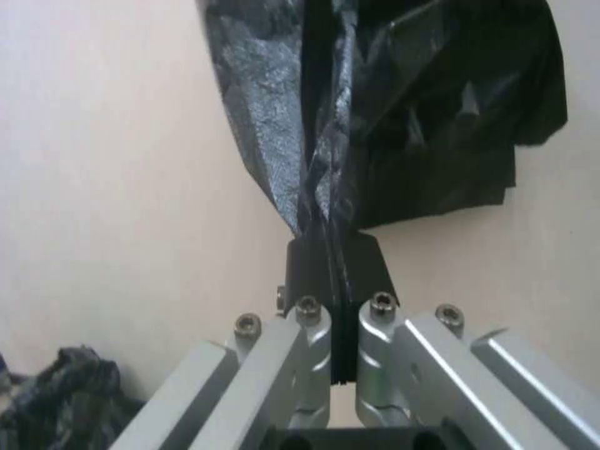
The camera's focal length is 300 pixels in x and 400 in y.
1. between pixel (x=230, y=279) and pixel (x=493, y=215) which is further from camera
Pixel (x=230, y=279).
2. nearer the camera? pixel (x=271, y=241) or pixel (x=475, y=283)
Pixel (x=475, y=283).
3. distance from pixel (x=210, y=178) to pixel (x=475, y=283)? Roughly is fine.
46 centimeters.
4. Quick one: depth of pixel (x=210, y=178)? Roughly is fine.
57 centimeters.
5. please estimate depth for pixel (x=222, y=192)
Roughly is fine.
58 centimeters.
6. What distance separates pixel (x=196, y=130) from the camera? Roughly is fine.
54 centimeters.
